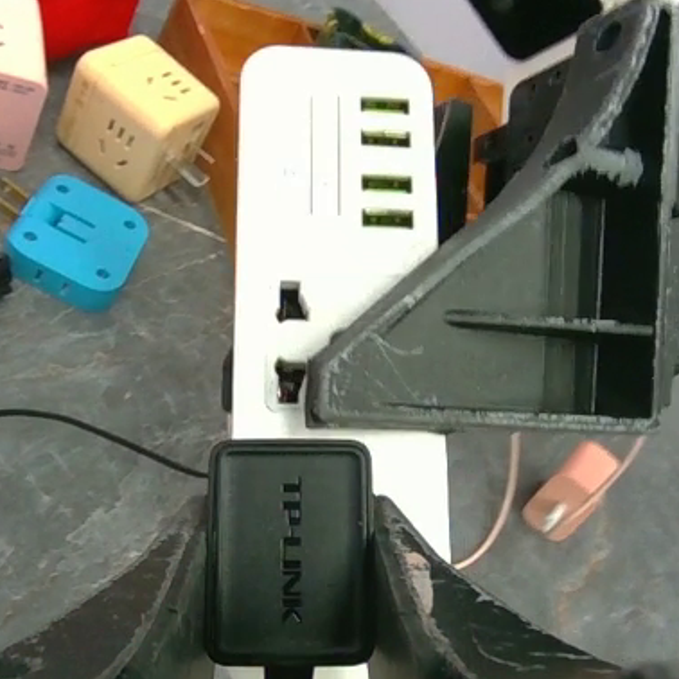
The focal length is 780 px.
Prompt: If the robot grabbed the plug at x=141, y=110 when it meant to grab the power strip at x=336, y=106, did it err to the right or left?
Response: left

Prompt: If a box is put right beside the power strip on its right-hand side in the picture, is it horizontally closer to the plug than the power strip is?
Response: no

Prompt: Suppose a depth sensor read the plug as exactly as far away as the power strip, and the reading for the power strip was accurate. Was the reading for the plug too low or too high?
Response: too low

